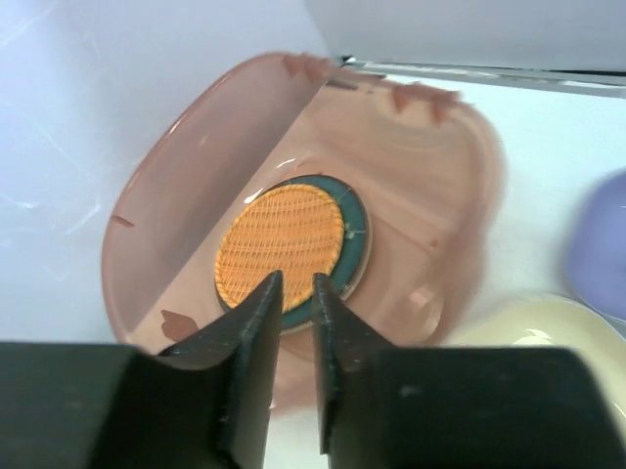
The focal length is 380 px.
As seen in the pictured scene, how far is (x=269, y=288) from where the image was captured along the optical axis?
0.411 feet

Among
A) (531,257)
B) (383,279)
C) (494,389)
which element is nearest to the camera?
(494,389)

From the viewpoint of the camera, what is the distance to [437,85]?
0.53 m

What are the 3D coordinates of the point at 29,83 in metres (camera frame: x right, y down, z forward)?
(-0.319, -0.177, 0.426)

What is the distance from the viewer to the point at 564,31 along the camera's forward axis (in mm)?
429

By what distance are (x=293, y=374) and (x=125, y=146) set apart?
1.236 feet

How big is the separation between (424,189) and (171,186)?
333 millimetres

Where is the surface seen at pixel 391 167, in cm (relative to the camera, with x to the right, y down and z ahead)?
(10.1, -9.4, 49.6)

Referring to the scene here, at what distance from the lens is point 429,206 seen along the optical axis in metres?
0.44

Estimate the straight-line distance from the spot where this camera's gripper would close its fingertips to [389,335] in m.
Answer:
0.27

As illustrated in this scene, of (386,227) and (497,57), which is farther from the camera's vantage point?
(497,57)

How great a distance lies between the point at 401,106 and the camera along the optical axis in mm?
336

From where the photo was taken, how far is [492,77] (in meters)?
0.51

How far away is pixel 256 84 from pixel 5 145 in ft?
1.00

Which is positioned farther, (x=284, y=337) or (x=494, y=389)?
(x=284, y=337)

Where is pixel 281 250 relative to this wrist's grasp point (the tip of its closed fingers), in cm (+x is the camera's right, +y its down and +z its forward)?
(-3.2, -0.4, 31.3)

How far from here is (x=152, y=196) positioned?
0.50 m

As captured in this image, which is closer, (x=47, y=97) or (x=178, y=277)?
(x=47, y=97)

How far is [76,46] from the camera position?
44.3 centimetres

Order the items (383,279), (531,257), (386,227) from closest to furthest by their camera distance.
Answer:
(531,257), (383,279), (386,227)

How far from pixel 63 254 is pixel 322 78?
414 millimetres

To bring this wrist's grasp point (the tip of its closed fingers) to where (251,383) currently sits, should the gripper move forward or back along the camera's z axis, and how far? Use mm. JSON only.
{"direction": "back", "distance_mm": 60}

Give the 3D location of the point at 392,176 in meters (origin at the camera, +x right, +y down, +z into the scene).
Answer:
(0.101, -0.081, 0.488)

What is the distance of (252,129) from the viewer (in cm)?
58.7

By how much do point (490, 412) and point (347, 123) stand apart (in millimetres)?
582

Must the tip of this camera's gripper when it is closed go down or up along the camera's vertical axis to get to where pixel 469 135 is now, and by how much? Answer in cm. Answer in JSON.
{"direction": "up", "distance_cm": 9.3}

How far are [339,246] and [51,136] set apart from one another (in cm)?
37.2
